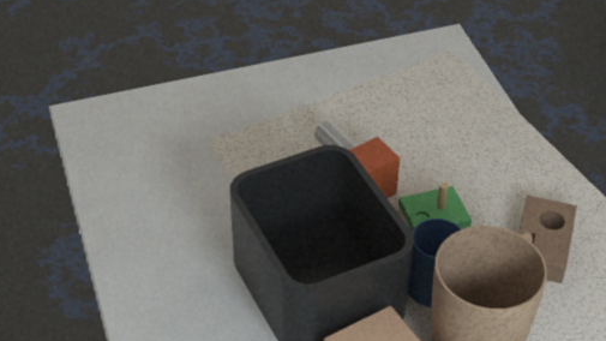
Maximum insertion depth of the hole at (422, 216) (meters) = 0.005 metres
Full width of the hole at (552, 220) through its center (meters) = 0.026 metres
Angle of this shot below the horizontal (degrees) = 45 deg
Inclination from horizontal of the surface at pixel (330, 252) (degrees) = 0 deg
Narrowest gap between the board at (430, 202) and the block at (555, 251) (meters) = 0.049 metres
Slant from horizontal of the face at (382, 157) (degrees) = 1 deg
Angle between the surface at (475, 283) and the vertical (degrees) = 5 deg
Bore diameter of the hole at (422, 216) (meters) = 0.014 metres
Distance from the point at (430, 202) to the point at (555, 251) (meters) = 0.142 metres
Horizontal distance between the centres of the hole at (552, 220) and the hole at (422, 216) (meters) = 0.130 metres
